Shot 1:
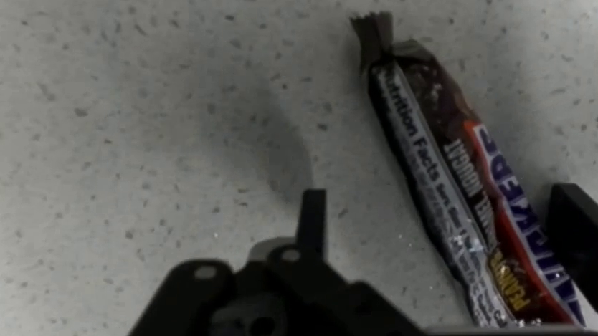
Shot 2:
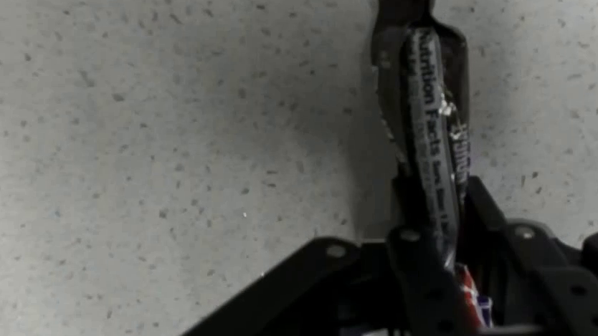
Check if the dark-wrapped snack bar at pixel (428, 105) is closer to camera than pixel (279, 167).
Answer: yes
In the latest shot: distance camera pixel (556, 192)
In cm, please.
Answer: 16.8 cm
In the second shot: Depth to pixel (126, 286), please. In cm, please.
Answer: 21.3 cm
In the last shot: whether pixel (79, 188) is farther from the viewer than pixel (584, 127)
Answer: yes
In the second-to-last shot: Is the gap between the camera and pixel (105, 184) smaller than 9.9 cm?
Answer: no
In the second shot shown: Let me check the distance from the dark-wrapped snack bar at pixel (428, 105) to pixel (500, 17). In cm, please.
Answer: 4.7 cm
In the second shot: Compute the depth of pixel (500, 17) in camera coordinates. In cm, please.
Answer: 15.6 cm
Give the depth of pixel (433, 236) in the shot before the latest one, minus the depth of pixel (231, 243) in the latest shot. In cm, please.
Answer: -5.2 cm
